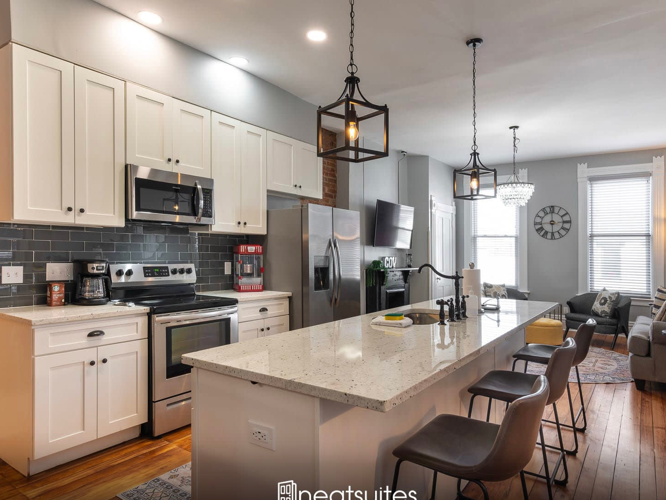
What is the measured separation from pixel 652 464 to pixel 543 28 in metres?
2.94

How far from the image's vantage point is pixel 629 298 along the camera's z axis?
622cm

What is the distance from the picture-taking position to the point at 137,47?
10.8 ft

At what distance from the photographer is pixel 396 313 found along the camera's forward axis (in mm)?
2890

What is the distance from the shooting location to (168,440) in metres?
3.07

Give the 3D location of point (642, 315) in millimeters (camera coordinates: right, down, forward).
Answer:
(4541, 961, 6615)

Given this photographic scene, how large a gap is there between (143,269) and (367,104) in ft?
7.66

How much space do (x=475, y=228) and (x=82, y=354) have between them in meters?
6.94

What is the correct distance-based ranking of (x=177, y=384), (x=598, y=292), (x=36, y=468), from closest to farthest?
(x=36, y=468) < (x=177, y=384) < (x=598, y=292)

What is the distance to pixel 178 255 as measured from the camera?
387cm

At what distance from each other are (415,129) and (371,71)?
1876mm

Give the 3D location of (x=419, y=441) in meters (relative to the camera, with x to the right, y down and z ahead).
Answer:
(0.31, 0.68, 1.63)

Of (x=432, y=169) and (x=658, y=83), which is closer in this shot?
(x=658, y=83)

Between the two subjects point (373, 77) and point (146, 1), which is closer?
point (146, 1)

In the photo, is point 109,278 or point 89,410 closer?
point 89,410

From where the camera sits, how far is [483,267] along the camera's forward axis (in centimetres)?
825

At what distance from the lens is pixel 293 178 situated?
4.66 metres

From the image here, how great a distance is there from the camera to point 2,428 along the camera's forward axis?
275 centimetres

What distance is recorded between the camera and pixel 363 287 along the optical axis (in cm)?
572

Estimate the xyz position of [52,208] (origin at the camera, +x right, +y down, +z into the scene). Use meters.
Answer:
(-1.70, -0.25, 2.85)

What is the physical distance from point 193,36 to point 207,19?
0.33 meters

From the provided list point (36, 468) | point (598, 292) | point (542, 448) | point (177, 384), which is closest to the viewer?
point (542, 448)

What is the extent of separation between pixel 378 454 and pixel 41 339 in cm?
194
